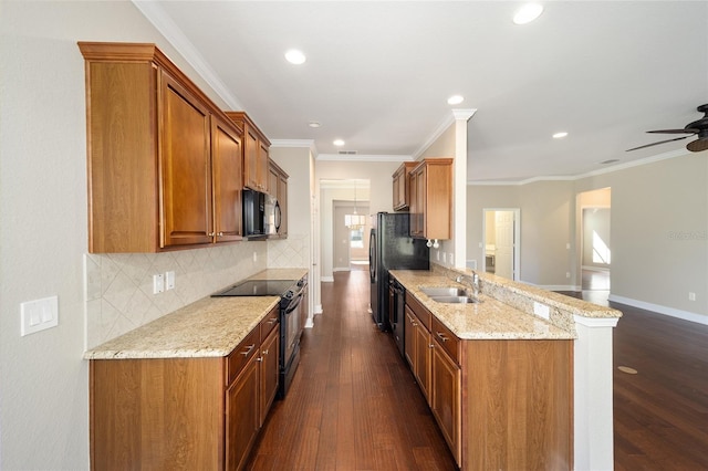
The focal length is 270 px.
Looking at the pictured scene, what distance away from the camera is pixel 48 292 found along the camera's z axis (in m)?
1.12

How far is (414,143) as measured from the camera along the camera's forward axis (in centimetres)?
420

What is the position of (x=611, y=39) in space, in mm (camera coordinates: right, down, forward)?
(1840, -1405, 1938)

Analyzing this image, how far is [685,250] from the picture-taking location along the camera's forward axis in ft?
15.1

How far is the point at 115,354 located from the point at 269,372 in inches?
41.7

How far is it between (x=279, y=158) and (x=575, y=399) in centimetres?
420

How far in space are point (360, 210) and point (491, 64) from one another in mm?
7958

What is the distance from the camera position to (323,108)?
3053mm

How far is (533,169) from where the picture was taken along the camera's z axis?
240 inches

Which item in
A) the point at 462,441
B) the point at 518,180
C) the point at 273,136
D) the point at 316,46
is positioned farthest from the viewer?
the point at 518,180

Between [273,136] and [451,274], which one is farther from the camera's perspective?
[273,136]

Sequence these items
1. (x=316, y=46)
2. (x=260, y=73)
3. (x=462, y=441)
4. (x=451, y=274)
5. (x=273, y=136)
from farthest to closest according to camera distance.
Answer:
(x=273, y=136), (x=451, y=274), (x=260, y=73), (x=316, y=46), (x=462, y=441)

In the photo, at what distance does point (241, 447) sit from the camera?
60.3 inches

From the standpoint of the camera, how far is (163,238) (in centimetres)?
132

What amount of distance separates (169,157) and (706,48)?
12.4 feet

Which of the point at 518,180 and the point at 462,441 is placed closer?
the point at 462,441

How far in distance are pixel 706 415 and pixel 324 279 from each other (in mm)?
7291

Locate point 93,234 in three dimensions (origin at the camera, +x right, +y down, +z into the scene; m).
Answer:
(-1.24, 0.00, 1.29)

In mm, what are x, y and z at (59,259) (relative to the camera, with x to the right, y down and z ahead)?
(-1261, 102, 1158)

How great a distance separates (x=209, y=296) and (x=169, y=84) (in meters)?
1.63

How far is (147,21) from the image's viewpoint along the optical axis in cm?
167

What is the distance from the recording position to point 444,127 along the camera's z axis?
11.2ft

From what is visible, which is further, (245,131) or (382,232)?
(382,232)
